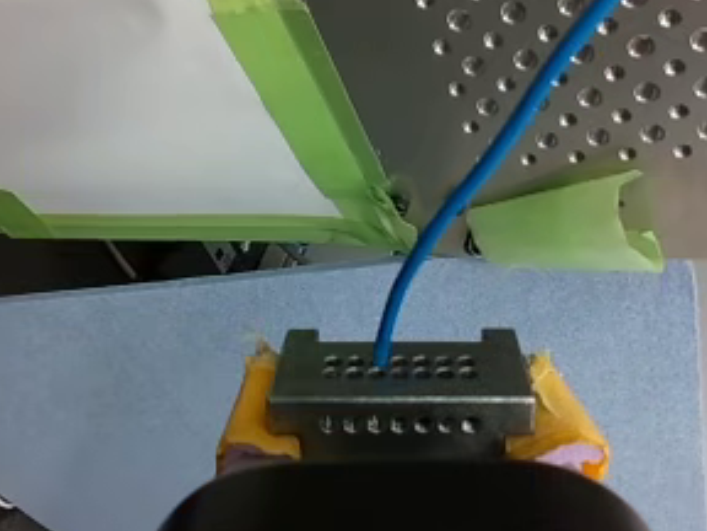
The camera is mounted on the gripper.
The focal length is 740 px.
The spot at pixel (536, 192) nearer to the lens than the blue-grey sheet at (111, 369)?
Yes
Looking at this photo, would you say the spot at pixel (359, 6) is nearer to the camera than the spot at pixel (185, 60)?
Yes
How far off is the blue-grey sheet at (111, 369) from the spot at pixel (175, 153)? Tell me briefly.
Roughly 201 mm.
Check whether the distance from the camera to the spot at pixel (659, 394) exceeds 340 mm.
Yes
the depth at the spot at pixel (605, 190)? Tell me briefly.
I'd estimate 302 mm.
In three-dimensional space, how far apart are the spot at pixel (659, 394) and the spot at pixel (637, 281)? Tell me briefly.
Approximately 95 mm.
What's the camera depth reading for the spot at pixel (637, 281)? Tell me briefly.
About 369 mm.
